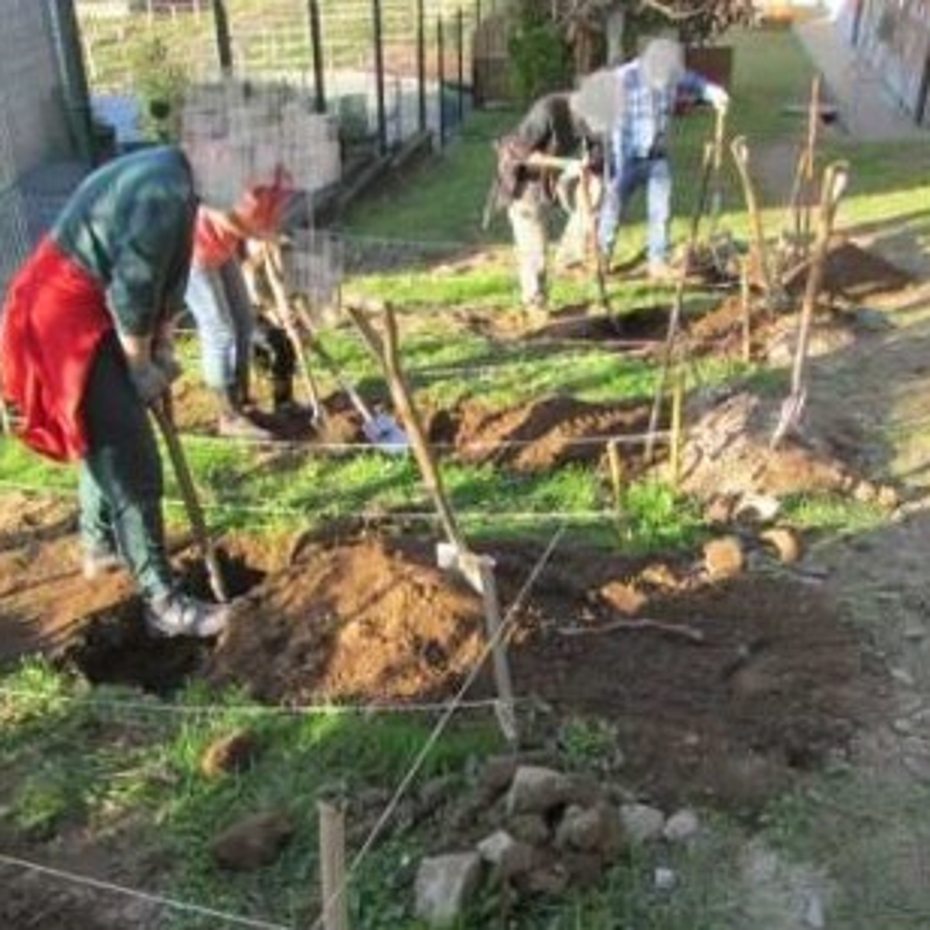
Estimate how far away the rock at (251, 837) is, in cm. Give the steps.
Edges: (211, 863), (293, 822)
Physical span ≈ 24.3 cm
Apparent span = √((293 − 211)² + (863 − 822)²) = 92 px
Focal length ≈ 1190 px
Distance = focal length × physical span / apparent span = 1190 × 24.3 / 92 = 314.3 cm
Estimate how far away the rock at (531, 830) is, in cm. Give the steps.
Edges: (506, 829), (550, 829)
Physical span ≈ 11.2 cm
Apparent span = 550 − 506 = 44 px
Distance = focal length × physical span / apparent span = 1190 × 11.2 / 44 = 302.9 cm
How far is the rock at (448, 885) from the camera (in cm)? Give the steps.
Edges: (447, 852), (447, 926)
Physical span ≈ 18.0 cm
Apparent span = 926 − 852 = 74 px
Distance = focal length × physical span / apparent span = 1190 × 18.0 / 74 = 289.5 cm
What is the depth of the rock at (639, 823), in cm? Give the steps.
Edges: (621, 822), (665, 822)
Physical span ≈ 12.2 cm
Apparent span = 665 − 621 = 44 px
Distance = focal length × physical span / apparent span = 1190 × 12.2 / 44 = 330.0 cm
